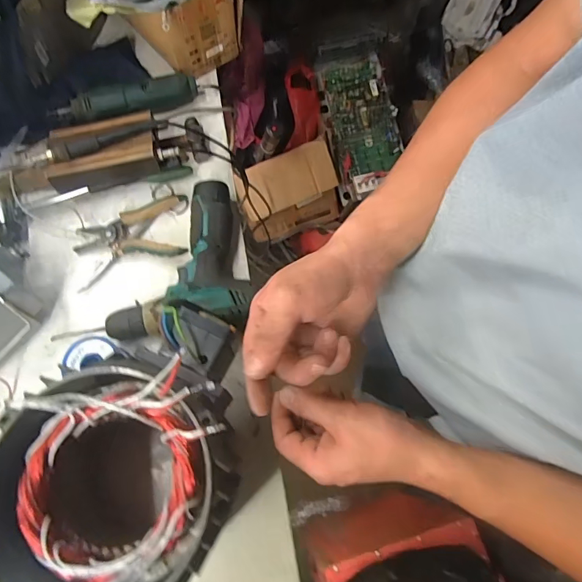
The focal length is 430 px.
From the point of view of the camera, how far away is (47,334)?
20.76 inches

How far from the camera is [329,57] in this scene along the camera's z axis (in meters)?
1.150

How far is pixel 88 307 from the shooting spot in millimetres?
530

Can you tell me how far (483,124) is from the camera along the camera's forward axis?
337 millimetres

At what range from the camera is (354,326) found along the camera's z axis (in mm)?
353

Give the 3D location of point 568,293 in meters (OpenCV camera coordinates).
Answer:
(0.163, 0.001, 0.269)

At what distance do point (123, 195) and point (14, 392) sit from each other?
0.958ft

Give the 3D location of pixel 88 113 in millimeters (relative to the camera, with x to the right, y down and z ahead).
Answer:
(-300, -264, 606)

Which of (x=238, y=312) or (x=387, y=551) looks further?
(x=387, y=551)

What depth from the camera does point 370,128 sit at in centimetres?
113.6

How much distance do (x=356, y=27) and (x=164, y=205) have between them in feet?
5.411

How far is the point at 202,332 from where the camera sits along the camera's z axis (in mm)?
395

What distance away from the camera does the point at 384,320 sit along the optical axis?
39.9cm

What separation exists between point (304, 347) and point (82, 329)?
31.6 centimetres

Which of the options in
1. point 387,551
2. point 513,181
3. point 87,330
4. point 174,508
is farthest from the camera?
point 387,551

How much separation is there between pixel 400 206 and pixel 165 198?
1.195ft

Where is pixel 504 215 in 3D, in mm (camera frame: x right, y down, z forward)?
(141, -51, 296)

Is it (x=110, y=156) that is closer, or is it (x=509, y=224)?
(x=509, y=224)

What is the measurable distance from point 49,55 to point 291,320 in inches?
22.93

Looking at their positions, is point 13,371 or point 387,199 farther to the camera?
point 13,371

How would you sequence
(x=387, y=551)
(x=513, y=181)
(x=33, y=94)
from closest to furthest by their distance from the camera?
(x=513, y=181)
(x=33, y=94)
(x=387, y=551)

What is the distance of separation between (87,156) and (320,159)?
61.9 centimetres

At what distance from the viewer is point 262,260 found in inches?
55.94
